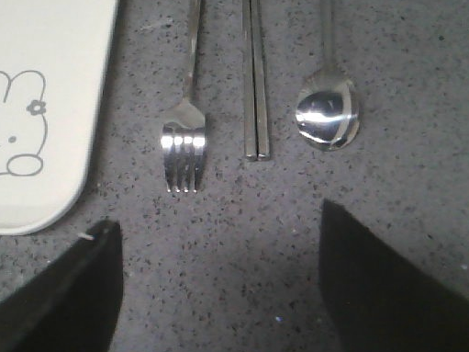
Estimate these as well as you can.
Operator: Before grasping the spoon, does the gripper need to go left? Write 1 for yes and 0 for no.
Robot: 0
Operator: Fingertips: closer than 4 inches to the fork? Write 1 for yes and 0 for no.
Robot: 0
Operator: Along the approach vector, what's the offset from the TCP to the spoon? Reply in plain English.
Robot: Counting only the direction the gripper points, the spoon is ahead of the jaw tips by 6.1 inches.
